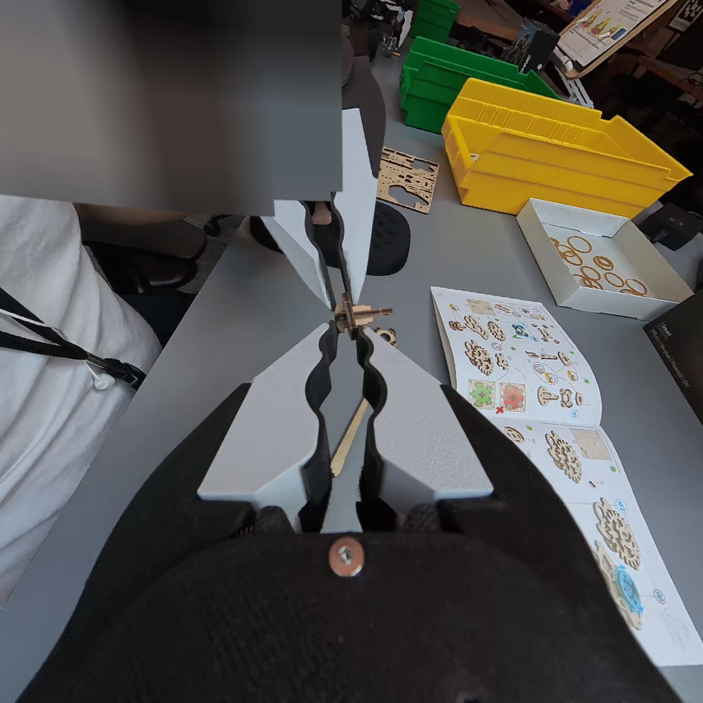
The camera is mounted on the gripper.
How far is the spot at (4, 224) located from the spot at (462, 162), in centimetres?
49 centimetres
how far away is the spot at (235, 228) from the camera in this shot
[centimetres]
142 centimetres
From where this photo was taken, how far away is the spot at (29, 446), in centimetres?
18 centimetres
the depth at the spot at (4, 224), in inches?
7 inches
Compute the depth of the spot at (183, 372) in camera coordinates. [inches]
9 inches
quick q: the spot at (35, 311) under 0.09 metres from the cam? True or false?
false
